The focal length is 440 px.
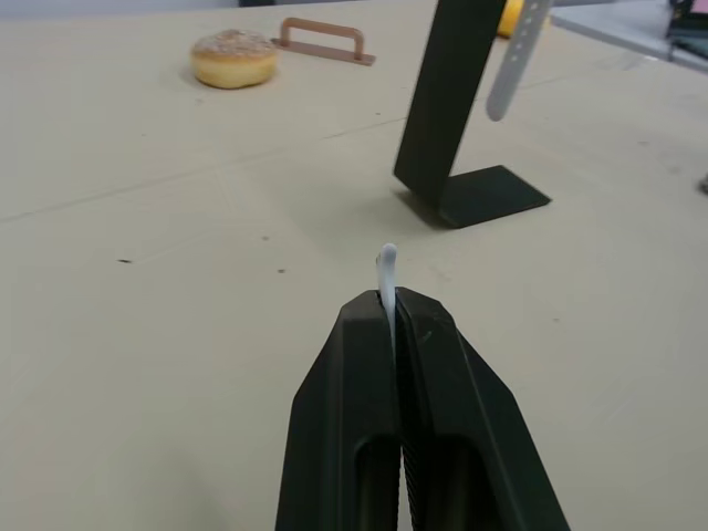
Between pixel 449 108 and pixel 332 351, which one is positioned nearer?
pixel 332 351

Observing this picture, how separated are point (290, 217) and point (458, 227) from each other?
0.365 ft

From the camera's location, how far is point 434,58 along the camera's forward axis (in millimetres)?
234

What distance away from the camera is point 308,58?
506 millimetres

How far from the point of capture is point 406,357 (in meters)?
0.07

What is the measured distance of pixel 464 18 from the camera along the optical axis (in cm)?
21.2

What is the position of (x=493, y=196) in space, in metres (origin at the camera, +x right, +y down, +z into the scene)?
(0.106, -0.049, 0.321)

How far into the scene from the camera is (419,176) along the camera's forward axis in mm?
270

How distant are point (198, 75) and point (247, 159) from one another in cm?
15.1

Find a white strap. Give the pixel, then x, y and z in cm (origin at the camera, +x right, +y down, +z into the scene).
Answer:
(386, 269), at (0.7, 0.1, 8.9)

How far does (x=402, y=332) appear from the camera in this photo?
0.07 m

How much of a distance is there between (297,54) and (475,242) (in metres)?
0.36

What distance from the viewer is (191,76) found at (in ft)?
1.40

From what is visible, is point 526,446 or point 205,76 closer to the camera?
point 526,446

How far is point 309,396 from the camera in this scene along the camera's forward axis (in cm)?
6.6

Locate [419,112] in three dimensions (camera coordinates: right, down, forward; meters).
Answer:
(0.040, -0.089, 0.254)

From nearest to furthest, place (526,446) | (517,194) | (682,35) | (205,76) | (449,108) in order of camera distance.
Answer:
(526,446), (449,108), (517,194), (205,76), (682,35)

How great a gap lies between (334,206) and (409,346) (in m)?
0.23
